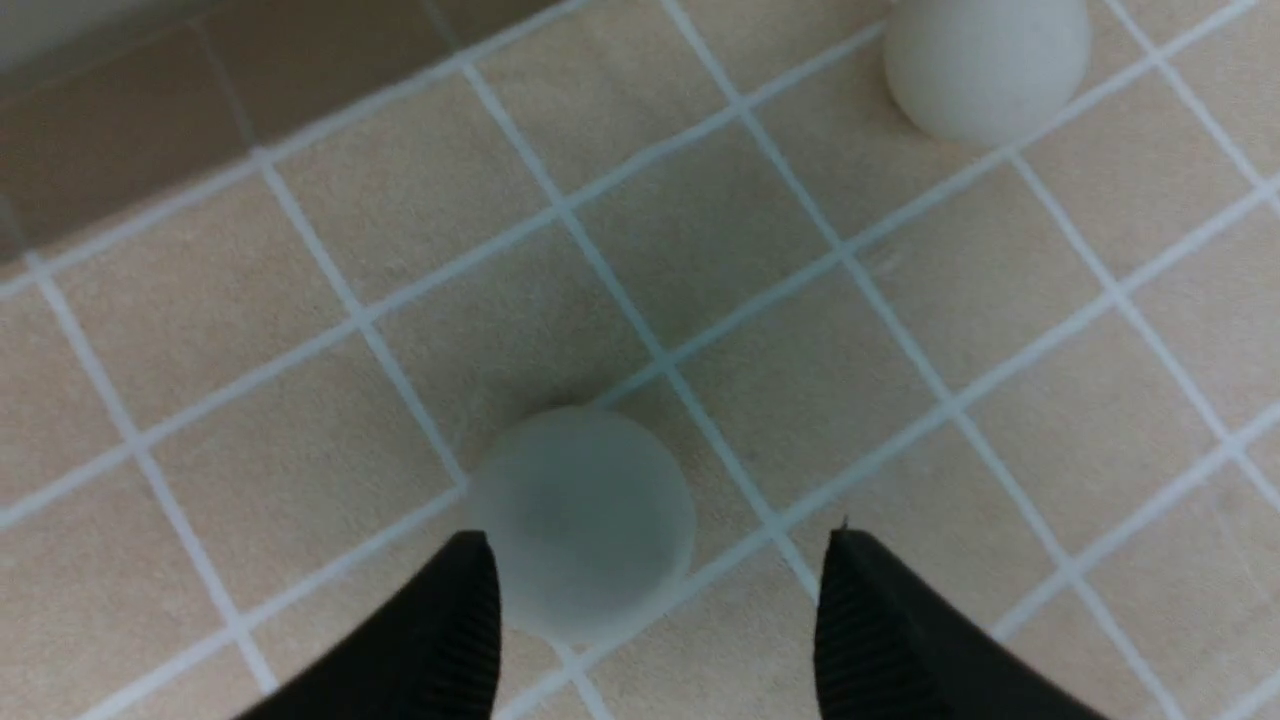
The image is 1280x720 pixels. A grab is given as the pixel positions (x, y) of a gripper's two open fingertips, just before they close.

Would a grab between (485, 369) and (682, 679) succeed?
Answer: Yes

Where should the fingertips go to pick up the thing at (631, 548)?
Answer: [[444, 422], [719, 612]]

